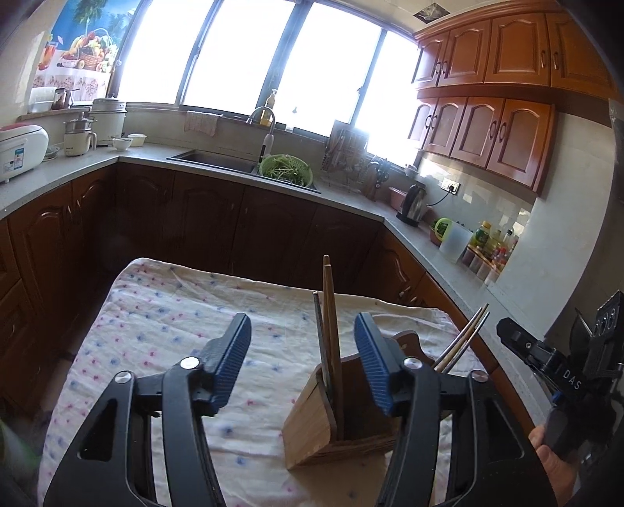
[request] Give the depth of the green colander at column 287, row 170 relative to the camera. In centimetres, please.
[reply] 129.3
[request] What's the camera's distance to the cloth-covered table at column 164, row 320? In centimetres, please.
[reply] 32.5
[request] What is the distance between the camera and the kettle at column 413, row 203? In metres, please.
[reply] 1.225
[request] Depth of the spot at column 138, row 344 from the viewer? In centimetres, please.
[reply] 26.8
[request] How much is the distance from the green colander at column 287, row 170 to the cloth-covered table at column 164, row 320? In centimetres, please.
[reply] 113.8
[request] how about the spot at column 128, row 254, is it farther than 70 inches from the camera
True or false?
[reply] False.
